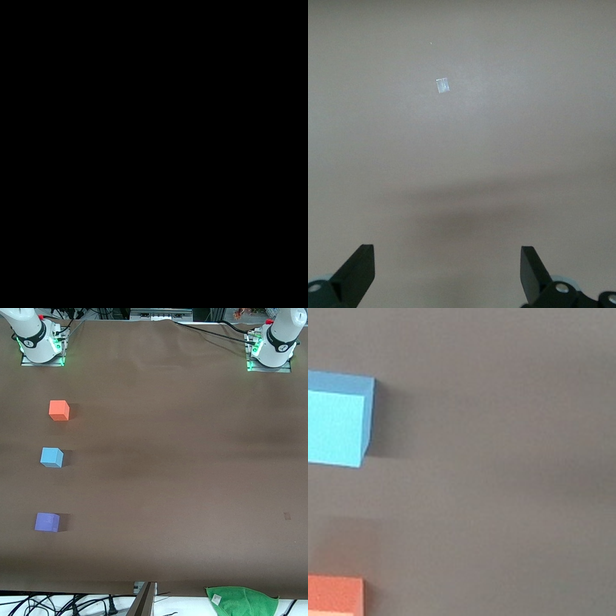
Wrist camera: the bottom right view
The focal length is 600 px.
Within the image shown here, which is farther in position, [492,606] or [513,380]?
[492,606]

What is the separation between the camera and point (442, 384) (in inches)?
20.43

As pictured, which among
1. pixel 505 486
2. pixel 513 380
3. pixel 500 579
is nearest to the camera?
pixel 513 380

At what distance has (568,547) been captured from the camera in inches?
22.90

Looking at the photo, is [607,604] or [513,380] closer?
[513,380]

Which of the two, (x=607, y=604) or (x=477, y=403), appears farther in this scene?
(x=607, y=604)

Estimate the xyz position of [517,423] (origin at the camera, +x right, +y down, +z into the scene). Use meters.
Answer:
(0.049, -0.034, 0.534)

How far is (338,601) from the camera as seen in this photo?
0.55 metres

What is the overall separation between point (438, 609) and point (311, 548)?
5.54 inches

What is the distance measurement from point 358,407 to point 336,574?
8.12 inches

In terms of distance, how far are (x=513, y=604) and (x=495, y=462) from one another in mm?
155

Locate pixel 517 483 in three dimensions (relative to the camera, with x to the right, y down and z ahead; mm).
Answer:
(51, 20, 555)

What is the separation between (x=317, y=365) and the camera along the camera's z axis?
0.51 m

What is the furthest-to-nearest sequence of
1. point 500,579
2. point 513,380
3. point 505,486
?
point 500,579 > point 505,486 > point 513,380

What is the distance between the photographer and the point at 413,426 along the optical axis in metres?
0.53

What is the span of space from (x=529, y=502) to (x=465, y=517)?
0.06 meters

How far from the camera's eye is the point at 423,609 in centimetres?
60.6

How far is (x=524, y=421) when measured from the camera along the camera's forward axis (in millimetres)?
533

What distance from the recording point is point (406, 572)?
0.59 meters

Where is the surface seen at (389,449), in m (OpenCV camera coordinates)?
(-0.066, -0.011, 0.541)

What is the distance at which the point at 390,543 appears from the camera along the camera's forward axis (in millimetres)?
577

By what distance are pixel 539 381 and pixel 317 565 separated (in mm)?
277

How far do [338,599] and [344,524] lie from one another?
7.1cm
